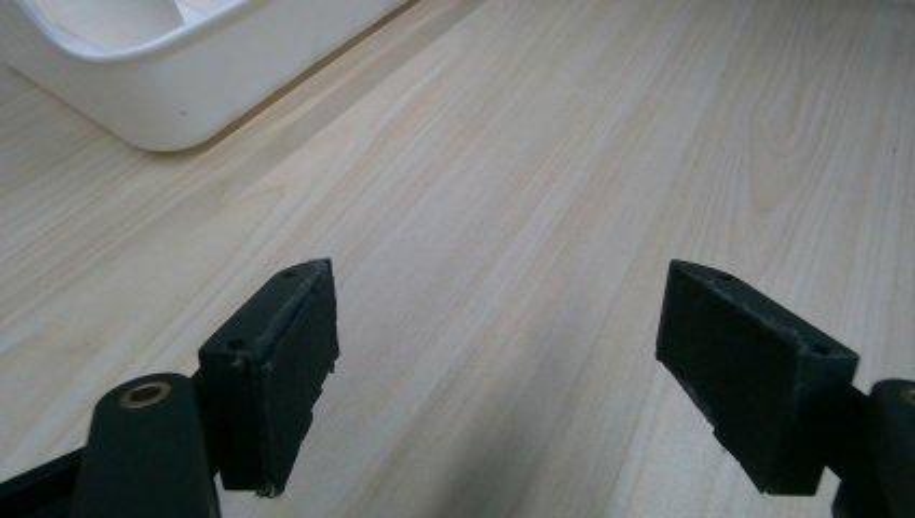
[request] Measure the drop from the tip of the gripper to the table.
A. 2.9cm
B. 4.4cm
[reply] B. 4.4cm
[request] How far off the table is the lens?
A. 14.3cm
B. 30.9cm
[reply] A. 14.3cm
